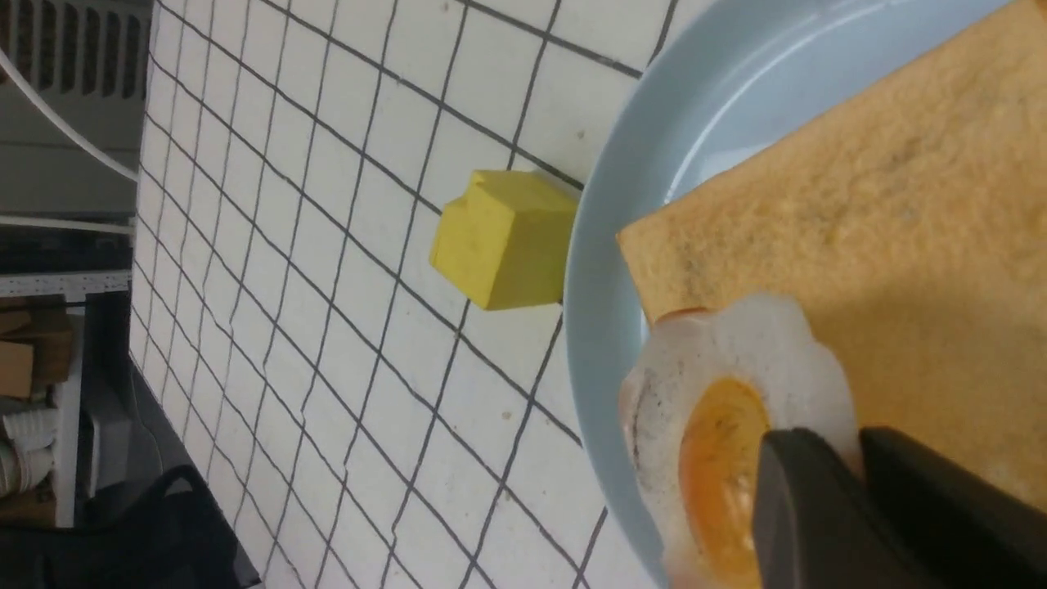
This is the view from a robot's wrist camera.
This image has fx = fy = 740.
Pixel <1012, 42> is 2 centimetres above the table.
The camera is 19 centimetres above the table.
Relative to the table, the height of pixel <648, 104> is 2 centimetres.
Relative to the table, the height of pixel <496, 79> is 0 centimetres.
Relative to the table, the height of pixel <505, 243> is 3 centimetres.
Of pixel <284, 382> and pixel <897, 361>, pixel <897, 361> is higher.
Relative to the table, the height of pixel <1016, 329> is 2 centimetres.
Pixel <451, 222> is 4 centimetres above the table.
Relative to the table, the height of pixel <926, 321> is 2 centimetres.
